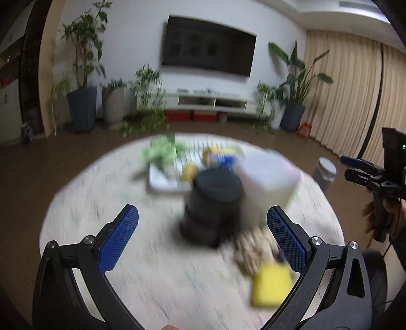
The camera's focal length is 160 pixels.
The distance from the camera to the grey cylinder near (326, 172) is 91.4 centimetres.
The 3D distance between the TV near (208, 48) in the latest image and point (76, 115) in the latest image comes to 189.9 centimetres.
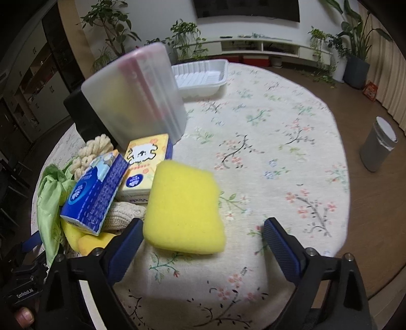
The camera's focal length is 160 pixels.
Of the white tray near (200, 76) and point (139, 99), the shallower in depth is point (139, 99).
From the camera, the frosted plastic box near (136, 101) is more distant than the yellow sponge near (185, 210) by 3.7 centimetres.
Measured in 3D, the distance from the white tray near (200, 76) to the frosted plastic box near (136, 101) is 26.9 centimetres.
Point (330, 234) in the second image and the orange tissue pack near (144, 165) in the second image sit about 19.1 centimetres from each other.
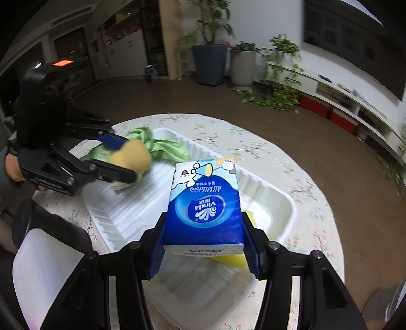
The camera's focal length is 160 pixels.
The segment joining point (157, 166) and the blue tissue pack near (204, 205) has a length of 18.1 centimetres.
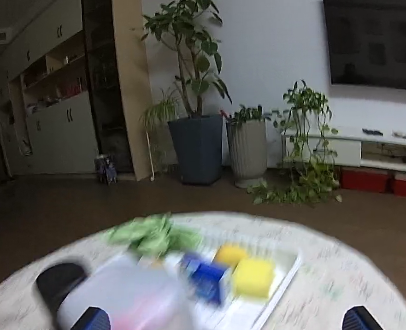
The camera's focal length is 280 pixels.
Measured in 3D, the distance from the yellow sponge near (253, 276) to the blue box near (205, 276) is 6.8 centimetres.
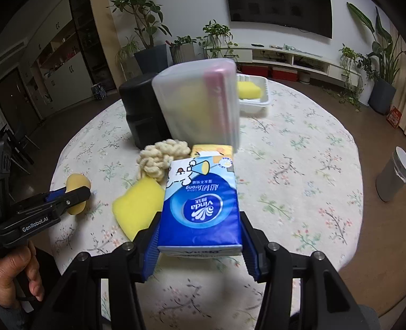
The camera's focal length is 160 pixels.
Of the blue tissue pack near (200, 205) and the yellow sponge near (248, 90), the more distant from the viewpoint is the yellow sponge.
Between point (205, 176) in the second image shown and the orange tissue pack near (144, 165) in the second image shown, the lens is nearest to point (205, 176) in the second image shown.
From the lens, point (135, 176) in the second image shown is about 14.0 centimetres away.
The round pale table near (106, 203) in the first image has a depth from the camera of 26.7 centimetres.
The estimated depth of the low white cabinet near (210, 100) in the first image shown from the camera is 203.6 centimetres.
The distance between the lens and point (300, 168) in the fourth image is 181.0 centimetres.
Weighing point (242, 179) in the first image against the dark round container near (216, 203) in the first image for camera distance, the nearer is the dark round container near (216, 203) in the first image.
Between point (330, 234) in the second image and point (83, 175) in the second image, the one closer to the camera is point (330, 234) in the second image.
